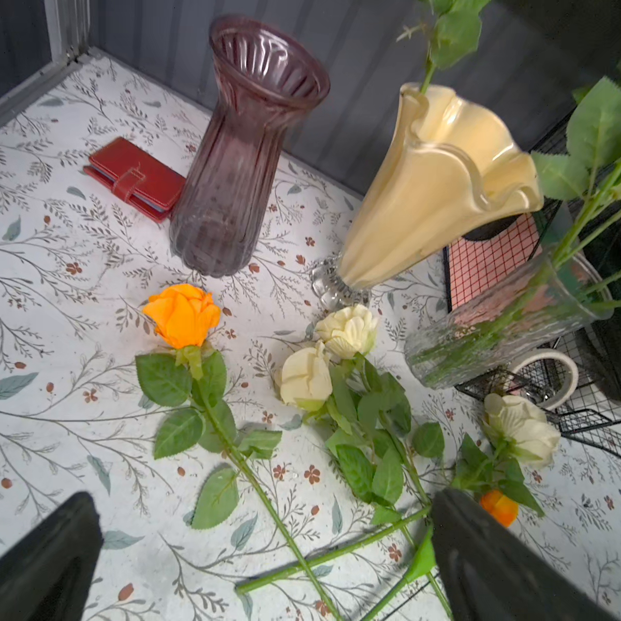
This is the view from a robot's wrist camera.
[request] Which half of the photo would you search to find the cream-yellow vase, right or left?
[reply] right
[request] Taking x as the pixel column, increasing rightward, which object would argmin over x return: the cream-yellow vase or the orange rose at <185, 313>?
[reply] the orange rose
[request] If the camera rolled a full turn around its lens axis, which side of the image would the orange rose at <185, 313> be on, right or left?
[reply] left
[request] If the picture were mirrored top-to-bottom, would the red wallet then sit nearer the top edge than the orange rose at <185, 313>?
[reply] no
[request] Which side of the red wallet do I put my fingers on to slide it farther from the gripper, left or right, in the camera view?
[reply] right
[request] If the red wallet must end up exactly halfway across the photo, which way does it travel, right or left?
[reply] right
